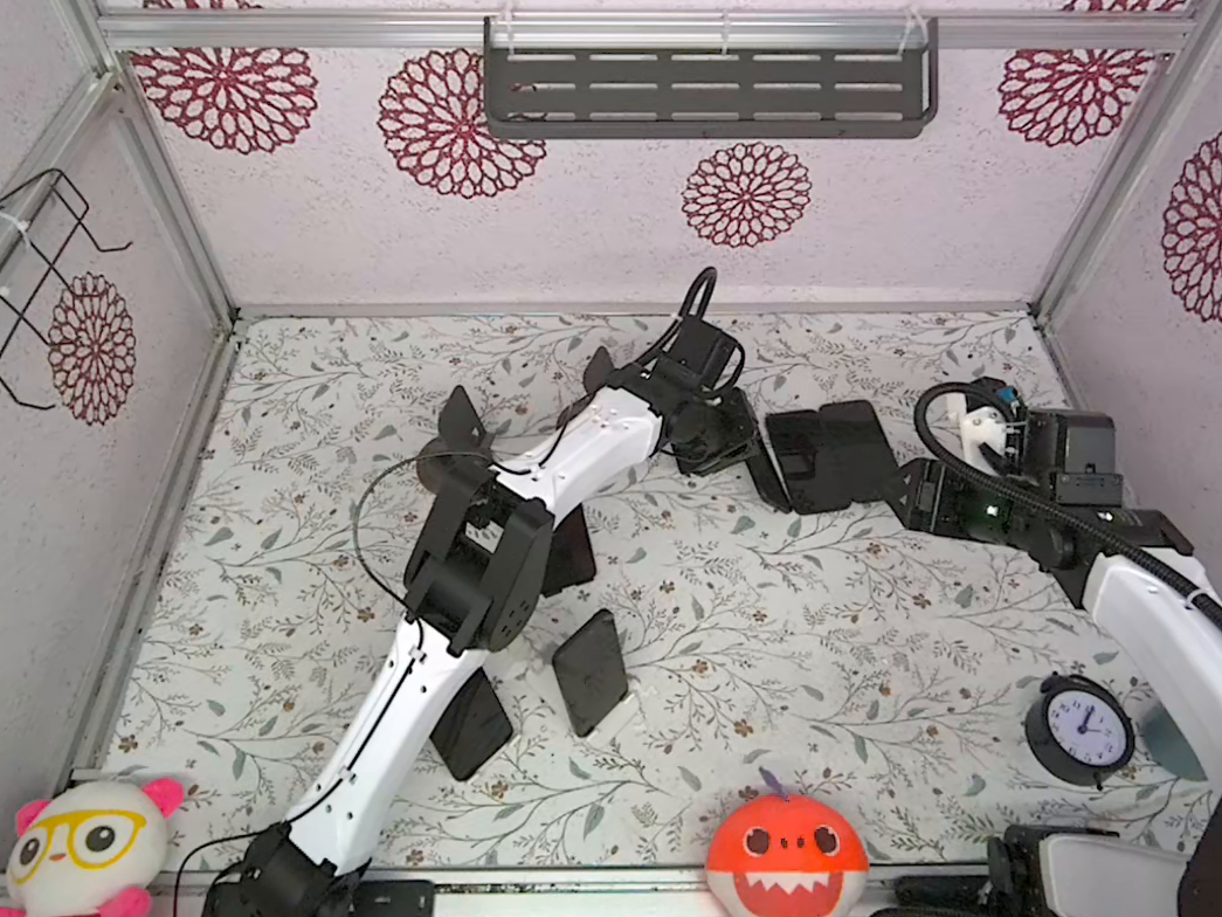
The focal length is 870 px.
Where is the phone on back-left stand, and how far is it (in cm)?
(842, 442), 111.8 cm
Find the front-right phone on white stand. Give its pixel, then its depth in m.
(592, 676), 0.924 m
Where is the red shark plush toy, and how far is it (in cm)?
(788, 876), 70.4 cm
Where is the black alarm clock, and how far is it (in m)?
(1074, 726), 0.840 m
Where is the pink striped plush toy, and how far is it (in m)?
(81, 863), 0.722 m
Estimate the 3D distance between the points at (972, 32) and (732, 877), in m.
0.878
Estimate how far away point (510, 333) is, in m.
1.214
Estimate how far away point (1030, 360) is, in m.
1.185
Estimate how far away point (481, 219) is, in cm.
117.4
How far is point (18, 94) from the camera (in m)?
0.849
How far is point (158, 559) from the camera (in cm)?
101.3
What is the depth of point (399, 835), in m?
0.804
